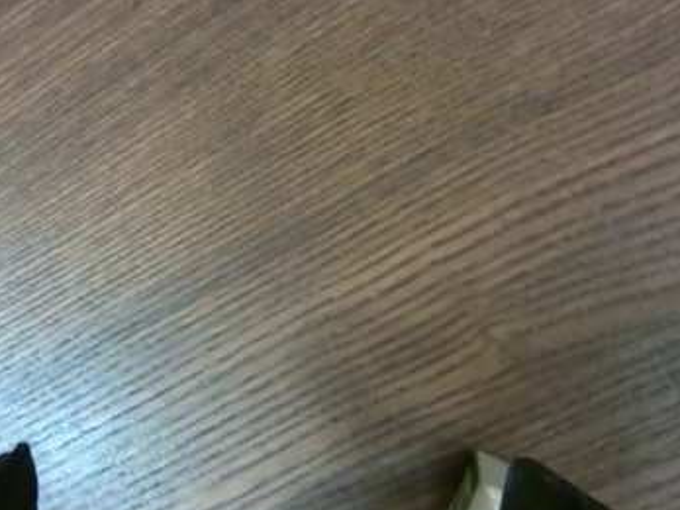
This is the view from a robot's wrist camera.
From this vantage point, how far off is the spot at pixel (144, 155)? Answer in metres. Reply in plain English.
The camera sees the spot at pixel (144, 155) at a depth of 0.157 m.
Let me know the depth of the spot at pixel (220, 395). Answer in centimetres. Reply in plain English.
The distance from the camera to the spot at pixel (220, 395) is 14.8 cm.
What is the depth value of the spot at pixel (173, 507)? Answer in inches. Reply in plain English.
The spot at pixel (173, 507) lies at roughly 5.8 in from the camera.
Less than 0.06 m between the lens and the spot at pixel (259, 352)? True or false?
False
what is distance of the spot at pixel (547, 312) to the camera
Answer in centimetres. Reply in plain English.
Seen from the camera, the spot at pixel (547, 312) lies at a depth of 13.8 cm.
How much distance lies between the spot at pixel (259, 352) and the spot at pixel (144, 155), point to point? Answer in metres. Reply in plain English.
Between the spot at pixel (259, 352) and the spot at pixel (144, 155), the distance is 0.058 m.
